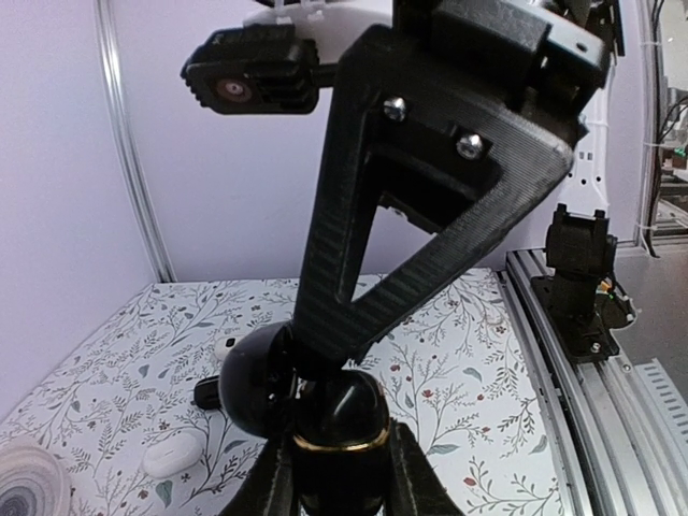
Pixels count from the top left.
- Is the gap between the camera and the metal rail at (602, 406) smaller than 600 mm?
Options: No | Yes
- Yes
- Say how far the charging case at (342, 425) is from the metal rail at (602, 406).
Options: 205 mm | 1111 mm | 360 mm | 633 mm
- 360 mm
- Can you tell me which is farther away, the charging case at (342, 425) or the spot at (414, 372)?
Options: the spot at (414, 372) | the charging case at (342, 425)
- the spot at (414, 372)
